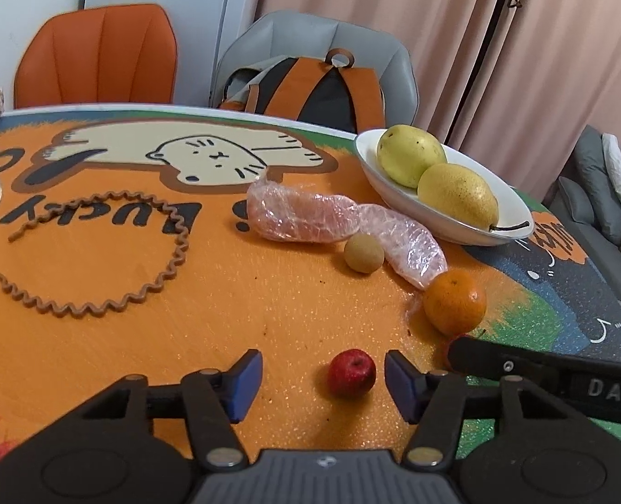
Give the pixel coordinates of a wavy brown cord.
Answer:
(181, 244)

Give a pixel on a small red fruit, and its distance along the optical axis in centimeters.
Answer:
(352, 373), 15.2 centimeters

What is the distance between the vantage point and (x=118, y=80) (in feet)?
2.473

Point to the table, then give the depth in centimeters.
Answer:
(246, 301), 19.5 centimeters

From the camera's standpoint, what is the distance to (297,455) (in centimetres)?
5.8

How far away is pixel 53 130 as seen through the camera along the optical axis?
32.2 cm

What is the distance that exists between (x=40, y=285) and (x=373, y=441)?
0.214 metres

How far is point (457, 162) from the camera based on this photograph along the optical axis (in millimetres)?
392

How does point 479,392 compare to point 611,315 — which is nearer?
point 479,392

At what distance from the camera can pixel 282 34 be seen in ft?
2.309

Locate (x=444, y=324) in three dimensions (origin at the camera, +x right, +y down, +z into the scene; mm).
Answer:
(81, 44, 193)

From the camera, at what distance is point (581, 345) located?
23.1 centimetres

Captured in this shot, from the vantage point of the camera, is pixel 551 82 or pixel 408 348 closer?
pixel 408 348

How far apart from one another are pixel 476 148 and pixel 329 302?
163.8 centimetres

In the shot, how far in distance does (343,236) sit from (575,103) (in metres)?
1.972

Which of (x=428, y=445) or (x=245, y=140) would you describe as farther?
(x=245, y=140)

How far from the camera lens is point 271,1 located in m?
1.110

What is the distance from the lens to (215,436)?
64mm

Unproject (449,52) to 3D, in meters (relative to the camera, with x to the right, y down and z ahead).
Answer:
(0.592, -0.887, 1.220)

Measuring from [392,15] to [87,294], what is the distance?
58.37 inches
